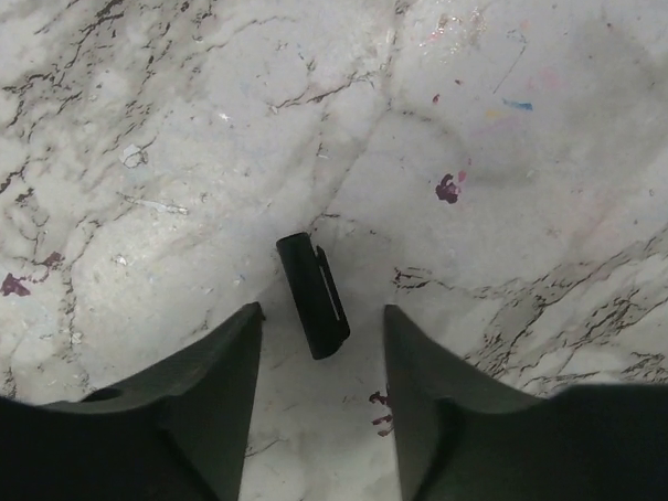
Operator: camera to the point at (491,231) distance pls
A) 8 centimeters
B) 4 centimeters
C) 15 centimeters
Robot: C
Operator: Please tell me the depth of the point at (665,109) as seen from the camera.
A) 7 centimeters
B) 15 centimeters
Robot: B
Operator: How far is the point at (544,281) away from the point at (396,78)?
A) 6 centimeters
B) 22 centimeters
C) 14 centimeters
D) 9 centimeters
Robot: D
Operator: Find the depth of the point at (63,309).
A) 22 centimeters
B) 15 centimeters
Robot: B
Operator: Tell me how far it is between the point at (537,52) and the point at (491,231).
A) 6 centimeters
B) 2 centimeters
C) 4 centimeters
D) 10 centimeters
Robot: A
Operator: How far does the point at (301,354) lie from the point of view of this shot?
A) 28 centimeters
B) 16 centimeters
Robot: B
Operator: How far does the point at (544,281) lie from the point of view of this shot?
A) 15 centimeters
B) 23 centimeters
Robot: A
